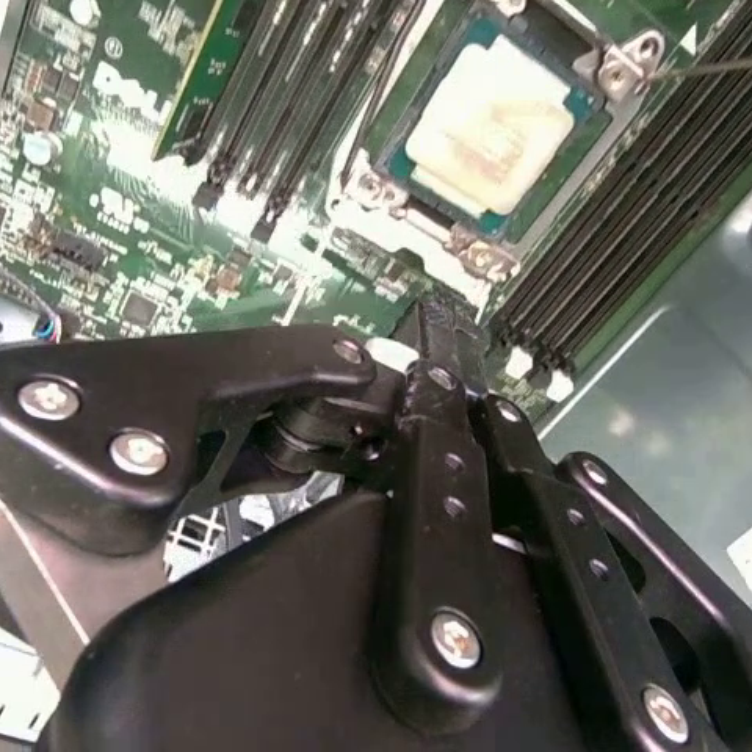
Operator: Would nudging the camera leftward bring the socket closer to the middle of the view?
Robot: no
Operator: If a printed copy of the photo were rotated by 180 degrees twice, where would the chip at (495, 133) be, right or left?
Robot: right
